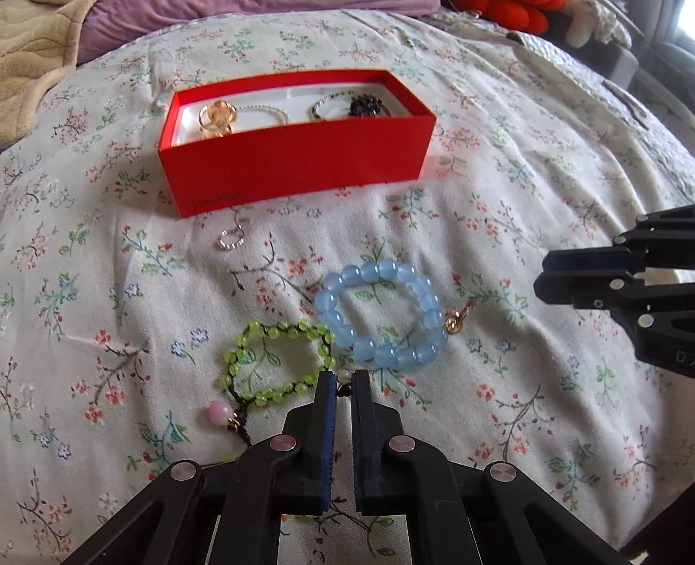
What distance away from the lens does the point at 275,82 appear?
21.3cm

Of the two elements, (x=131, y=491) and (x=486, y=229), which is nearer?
(x=131, y=491)

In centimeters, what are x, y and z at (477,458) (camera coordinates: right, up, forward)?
(6.3, -8.1, 12.9)

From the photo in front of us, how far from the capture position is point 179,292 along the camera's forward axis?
162 mm

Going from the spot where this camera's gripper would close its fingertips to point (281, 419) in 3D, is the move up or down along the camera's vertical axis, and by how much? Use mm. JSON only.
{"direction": "down", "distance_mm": 25}

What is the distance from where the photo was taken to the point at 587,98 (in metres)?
0.314

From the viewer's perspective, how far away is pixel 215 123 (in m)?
0.189

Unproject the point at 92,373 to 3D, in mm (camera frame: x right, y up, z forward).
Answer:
(-140, -45, 128)

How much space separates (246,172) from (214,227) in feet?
0.133

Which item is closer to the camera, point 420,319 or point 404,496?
point 404,496

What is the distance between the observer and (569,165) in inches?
10.56

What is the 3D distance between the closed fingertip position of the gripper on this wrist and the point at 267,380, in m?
0.043

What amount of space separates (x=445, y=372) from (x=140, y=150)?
299mm

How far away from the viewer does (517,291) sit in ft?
0.598

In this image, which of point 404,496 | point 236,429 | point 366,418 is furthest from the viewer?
point 236,429

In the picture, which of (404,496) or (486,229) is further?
(486,229)

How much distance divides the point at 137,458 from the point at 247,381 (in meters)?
0.072

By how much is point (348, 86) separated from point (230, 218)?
15.2 centimetres

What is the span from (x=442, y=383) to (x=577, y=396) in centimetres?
8.7

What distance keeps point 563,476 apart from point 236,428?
17.4cm

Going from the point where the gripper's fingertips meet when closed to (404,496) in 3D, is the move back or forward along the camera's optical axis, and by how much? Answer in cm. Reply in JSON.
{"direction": "back", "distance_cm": 6.5}

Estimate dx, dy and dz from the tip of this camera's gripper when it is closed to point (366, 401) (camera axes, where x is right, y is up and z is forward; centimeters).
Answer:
(0.6, -0.2, -3.0)

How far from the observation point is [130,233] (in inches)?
6.68

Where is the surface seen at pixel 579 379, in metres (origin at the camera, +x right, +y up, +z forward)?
(0.139, -0.053, 0.148)

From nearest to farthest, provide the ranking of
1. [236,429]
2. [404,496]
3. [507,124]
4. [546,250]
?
[404,496], [236,429], [546,250], [507,124]

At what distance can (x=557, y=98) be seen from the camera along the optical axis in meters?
0.345

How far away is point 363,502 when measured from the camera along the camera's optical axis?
0.066 metres
